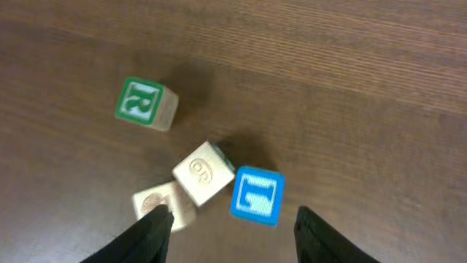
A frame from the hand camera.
> Is the blue-topped block leftward or rightward of the gripper?
right
> What advance is still needed to bring the fingertips level with the blue-topped block? Measure in m. A rough figure will do. Number only.
0.05
